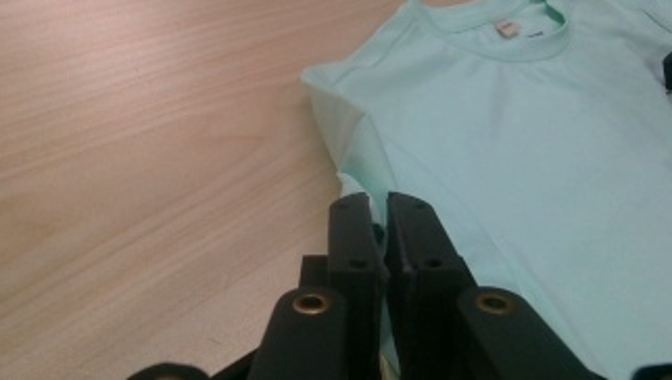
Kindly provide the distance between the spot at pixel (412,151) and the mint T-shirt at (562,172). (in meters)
0.072 m.
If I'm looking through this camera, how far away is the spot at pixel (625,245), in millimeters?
185 mm.
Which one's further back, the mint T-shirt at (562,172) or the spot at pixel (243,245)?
The mint T-shirt at (562,172).
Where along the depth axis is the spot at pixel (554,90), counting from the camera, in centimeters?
24.1 cm.
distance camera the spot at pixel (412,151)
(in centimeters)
19.3 cm.
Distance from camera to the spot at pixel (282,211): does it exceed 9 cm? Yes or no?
Yes.
